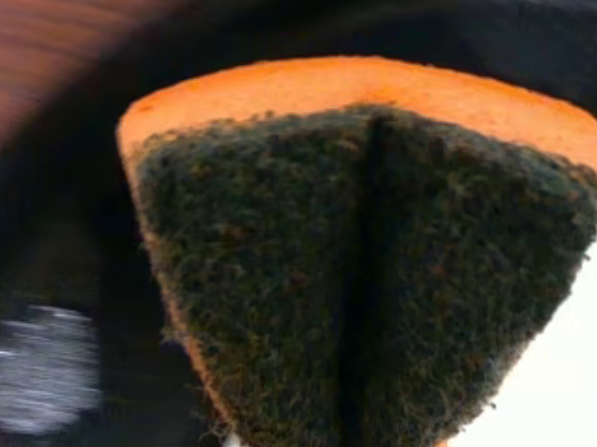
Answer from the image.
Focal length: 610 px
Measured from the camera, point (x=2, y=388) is 138 mm away.
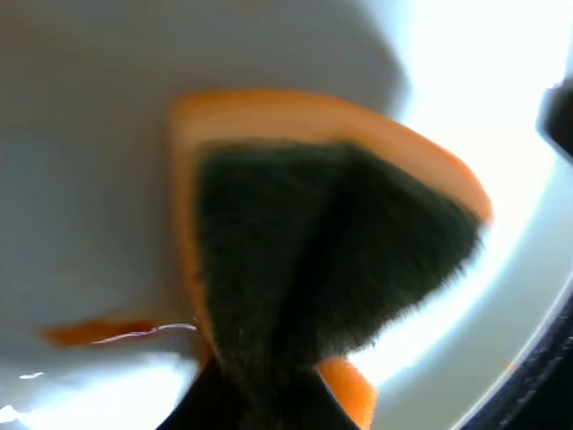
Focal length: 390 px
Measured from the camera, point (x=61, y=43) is 62 mm away.
